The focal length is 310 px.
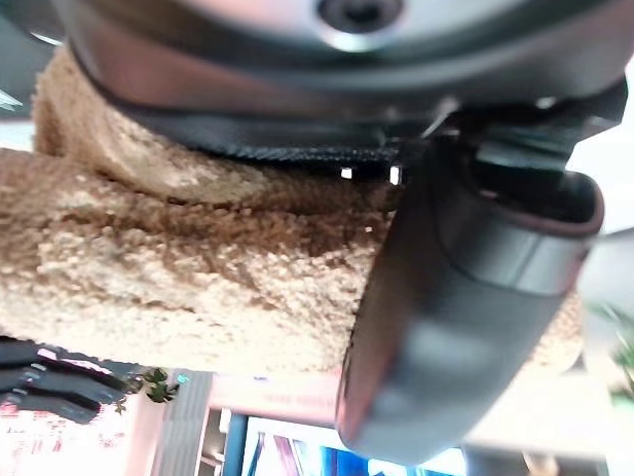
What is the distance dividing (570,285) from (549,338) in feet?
0.126

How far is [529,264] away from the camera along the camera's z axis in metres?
0.051

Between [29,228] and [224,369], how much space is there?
2.46 inches

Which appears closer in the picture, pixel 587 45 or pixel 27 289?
pixel 587 45

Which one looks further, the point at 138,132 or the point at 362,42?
the point at 138,132

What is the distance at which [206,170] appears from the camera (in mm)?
71

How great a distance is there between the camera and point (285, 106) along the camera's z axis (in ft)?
0.182

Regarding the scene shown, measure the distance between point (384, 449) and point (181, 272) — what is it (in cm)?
7.1

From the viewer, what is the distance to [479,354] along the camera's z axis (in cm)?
6.1

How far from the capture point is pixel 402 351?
63 mm

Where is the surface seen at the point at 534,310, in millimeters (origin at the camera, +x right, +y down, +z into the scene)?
(43, 15, 59)

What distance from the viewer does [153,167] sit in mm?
72

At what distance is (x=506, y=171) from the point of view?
0.174ft

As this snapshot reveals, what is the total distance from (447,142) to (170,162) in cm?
5.8

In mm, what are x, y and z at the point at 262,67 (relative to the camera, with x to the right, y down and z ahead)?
(-8, -27, 51)

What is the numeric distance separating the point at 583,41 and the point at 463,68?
0.70 inches

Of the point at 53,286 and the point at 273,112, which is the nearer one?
the point at 273,112

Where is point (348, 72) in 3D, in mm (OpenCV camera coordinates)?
(5, -26, 51)

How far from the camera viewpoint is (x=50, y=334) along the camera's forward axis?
86 millimetres

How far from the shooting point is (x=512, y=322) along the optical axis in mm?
59

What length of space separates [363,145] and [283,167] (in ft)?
0.067
